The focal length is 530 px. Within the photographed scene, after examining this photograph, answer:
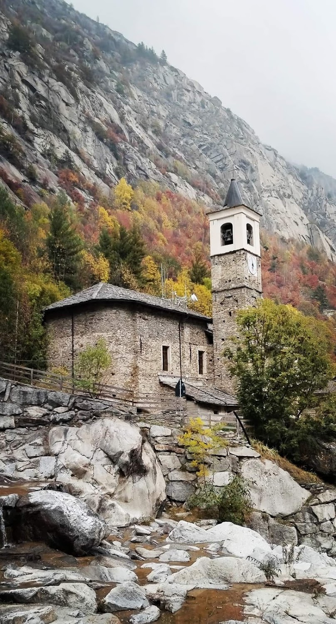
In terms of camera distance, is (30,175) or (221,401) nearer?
(221,401)

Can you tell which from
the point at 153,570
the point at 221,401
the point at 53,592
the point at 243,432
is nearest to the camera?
the point at 53,592

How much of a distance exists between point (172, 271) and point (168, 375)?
1504 inches

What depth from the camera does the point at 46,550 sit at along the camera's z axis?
13.8 m

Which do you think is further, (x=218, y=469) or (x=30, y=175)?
(x=30, y=175)

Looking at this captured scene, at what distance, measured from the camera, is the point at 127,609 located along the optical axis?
1054cm

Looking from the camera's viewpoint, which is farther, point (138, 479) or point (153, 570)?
point (138, 479)

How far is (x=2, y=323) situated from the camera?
102ft

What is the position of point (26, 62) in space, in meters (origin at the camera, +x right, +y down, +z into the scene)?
(-21.02, -37.17, 78.56)

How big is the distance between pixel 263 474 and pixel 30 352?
15930mm

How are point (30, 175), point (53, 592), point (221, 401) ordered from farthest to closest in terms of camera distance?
point (30, 175), point (221, 401), point (53, 592)

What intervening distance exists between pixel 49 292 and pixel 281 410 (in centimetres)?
1727

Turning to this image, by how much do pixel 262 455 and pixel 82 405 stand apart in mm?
8767

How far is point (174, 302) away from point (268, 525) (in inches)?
911

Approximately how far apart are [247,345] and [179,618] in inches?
748

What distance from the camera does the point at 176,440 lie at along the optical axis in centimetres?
2366

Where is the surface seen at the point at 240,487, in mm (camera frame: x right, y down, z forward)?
(2941, 7163, 21516)

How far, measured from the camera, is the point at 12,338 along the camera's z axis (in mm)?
31750

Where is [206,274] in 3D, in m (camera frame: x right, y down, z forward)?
(4.78, -4.67, 66.25)

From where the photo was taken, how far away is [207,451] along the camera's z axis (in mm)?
23547

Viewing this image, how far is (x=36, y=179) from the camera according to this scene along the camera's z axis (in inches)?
2557

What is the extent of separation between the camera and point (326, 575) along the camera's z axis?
579 inches

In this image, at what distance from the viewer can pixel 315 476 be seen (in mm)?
26016
